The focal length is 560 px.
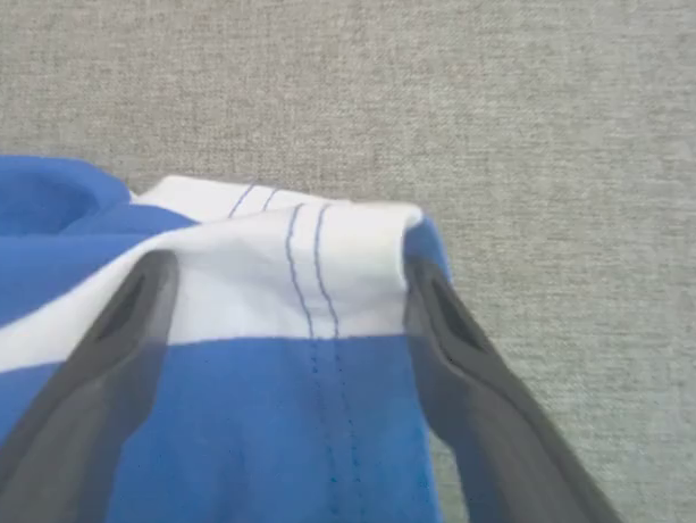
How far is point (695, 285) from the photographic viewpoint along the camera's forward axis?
135mm

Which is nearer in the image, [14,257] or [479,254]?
[14,257]

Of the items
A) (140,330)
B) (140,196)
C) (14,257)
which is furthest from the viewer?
(140,196)

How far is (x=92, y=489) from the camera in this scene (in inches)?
2.68

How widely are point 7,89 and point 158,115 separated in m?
0.04

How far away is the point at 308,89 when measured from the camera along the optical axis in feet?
0.45

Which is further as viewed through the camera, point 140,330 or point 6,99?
point 6,99

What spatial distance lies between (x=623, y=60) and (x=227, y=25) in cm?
9.9

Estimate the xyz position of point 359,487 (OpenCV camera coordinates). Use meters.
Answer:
(0.002, 0.045, 0.117)

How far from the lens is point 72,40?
140mm

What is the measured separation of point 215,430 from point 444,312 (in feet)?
0.17

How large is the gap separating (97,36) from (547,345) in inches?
5.35

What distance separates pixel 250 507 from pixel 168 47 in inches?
4.42

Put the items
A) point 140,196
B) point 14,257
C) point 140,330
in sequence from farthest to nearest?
point 140,196 > point 14,257 > point 140,330

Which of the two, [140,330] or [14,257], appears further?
[14,257]

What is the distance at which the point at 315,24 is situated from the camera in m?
0.14

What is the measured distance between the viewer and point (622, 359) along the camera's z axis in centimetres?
13.1

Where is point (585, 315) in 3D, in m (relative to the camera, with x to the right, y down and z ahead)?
(0.051, 0.011, 0.132)

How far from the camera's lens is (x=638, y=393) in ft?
0.43

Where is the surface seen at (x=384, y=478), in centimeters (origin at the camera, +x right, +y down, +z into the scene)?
(0.7, 4.3, 11.8)

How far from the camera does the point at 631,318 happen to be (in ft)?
0.44

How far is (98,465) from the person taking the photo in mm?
69
